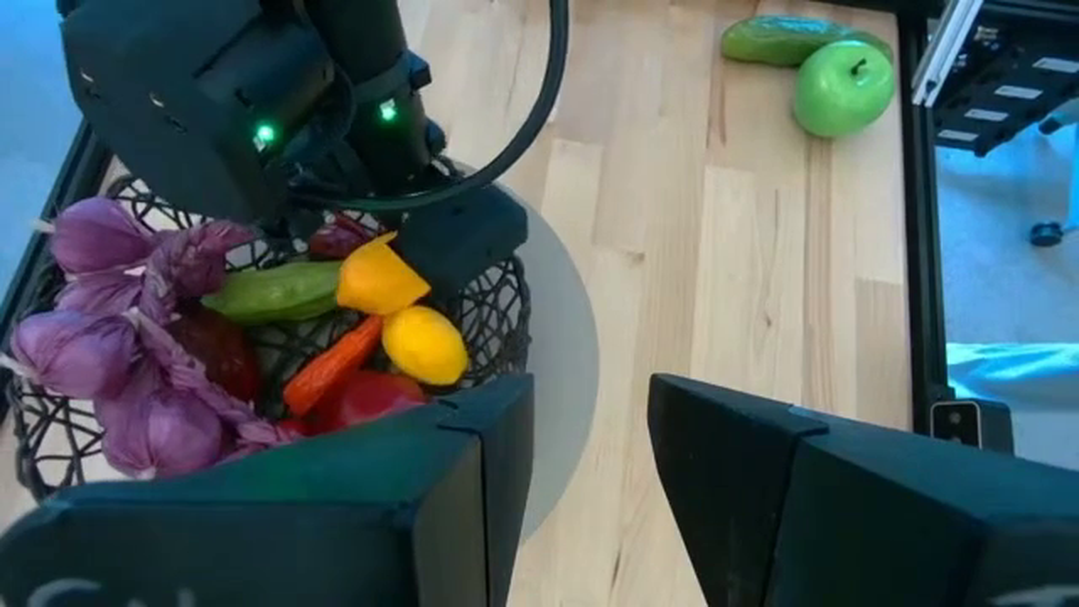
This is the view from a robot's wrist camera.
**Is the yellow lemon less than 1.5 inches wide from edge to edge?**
No

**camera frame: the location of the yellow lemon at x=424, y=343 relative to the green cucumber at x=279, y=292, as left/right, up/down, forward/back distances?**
4.3 inches to the right, 1.4 inches down and 0.5 inches back

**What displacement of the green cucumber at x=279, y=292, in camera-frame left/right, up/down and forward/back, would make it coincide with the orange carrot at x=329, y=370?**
1.6 inches to the right, 2.2 inches down and 0.2 inches back

